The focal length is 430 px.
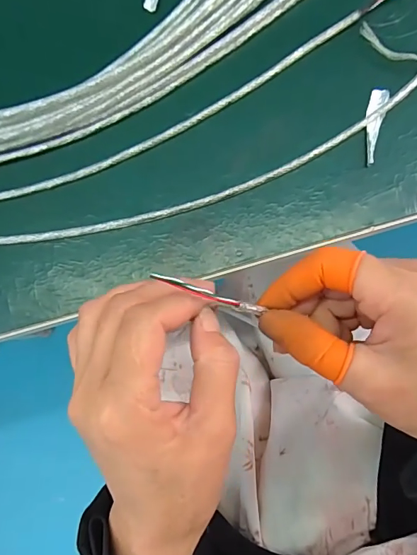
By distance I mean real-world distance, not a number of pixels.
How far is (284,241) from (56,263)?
5.60 inches

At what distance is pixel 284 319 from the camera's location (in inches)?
7.73

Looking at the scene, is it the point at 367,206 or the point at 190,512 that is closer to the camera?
the point at 190,512

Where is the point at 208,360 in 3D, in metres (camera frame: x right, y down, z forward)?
(0.000, 0.037, 0.185)

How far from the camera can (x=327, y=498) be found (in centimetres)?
32.2

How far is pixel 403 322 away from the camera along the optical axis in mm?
175

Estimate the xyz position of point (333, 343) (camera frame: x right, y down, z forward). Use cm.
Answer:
(5.7, 3.0, 19.0)

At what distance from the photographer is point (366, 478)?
32.6 centimetres

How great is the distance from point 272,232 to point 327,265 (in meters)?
0.081

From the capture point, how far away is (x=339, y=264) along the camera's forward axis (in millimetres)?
187

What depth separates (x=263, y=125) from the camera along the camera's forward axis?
27.4cm

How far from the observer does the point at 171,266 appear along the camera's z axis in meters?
0.269

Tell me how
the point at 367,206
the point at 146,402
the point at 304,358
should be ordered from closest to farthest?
the point at 146,402 → the point at 304,358 → the point at 367,206

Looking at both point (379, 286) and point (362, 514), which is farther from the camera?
point (362, 514)

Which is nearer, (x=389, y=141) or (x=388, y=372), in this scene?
(x=388, y=372)

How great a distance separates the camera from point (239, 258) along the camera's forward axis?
266 millimetres

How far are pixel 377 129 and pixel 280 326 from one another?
147mm

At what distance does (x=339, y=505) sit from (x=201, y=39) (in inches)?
13.39

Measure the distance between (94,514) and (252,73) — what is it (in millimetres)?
272

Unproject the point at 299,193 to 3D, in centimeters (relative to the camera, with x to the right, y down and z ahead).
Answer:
(5.6, -5.0, 26.7)

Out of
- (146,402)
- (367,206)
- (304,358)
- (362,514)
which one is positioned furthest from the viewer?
(362,514)

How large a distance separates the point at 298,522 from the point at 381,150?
284 mm

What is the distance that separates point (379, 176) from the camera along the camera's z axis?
10.40 inches
